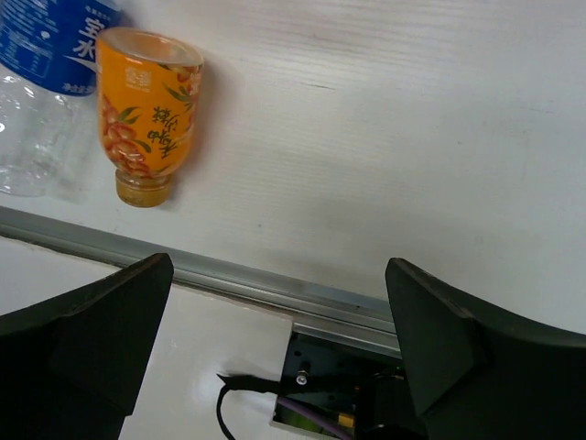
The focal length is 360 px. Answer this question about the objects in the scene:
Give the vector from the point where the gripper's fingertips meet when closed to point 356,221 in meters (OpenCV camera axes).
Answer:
(0.056, -0.020, 0.131)

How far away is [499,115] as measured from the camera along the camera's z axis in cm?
23.6

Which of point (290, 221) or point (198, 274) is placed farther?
point (198, 274)

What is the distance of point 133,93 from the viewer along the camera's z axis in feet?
0.687

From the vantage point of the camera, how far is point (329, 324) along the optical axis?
1.051 ft

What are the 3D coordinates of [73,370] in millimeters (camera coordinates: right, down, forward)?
(-53, 35, 85)

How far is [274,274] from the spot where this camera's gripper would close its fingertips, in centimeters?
16.5

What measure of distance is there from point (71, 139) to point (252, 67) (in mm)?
176

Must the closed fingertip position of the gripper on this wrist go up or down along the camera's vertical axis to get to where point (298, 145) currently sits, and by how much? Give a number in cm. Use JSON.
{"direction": "up", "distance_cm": 7.7}

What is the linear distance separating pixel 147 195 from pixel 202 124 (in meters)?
0.070

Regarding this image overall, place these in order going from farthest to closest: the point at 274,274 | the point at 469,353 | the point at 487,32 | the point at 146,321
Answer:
1. the point at 274,274
2. the point at 487,32
3. the point at 146,321
4. the point at 469,353

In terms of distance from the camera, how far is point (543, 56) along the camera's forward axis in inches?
8.67

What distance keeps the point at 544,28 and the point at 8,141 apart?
0.426 m

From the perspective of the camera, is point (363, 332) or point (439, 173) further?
point (363, 332)

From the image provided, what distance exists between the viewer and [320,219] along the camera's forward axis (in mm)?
286

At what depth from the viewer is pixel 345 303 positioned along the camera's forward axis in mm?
314

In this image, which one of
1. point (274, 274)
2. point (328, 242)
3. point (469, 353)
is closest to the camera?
point (469, 353)

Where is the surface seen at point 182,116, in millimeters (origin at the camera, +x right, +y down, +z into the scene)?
(-72, -71, 233)

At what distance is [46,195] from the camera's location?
33.5cm

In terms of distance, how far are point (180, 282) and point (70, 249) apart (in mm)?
120

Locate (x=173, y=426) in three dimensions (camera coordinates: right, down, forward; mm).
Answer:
(-133, 223, 394)

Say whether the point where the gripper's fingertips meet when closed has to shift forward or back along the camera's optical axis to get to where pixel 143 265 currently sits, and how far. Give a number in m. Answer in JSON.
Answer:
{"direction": "back", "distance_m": 0.022}

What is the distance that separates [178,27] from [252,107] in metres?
0.078

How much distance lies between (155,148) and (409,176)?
17.8 cm

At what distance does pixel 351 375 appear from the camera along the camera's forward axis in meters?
0.335

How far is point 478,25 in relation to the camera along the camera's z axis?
0.727 ft

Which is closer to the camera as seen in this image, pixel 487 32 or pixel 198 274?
pixel 487 32
